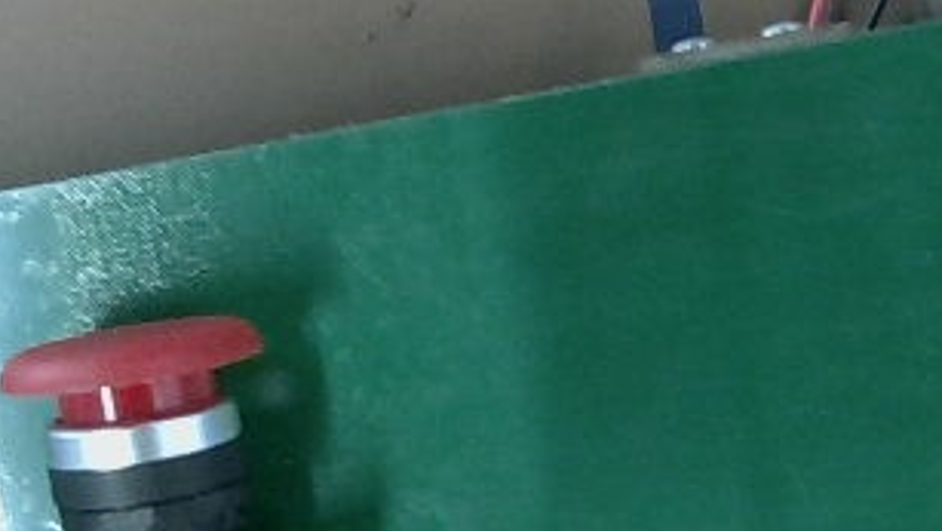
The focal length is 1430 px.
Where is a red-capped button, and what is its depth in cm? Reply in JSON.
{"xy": [151, 369], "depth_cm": 21.9}
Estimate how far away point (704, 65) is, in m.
0.23
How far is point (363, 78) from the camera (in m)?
0.30
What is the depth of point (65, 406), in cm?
22.4
